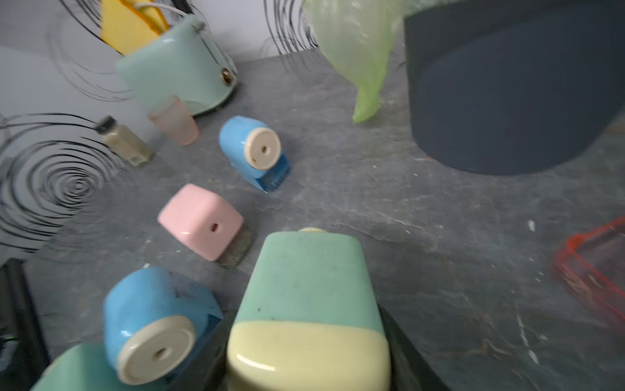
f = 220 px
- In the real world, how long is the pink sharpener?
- 9.8 centimeters
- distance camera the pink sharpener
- 20.8 centimeters
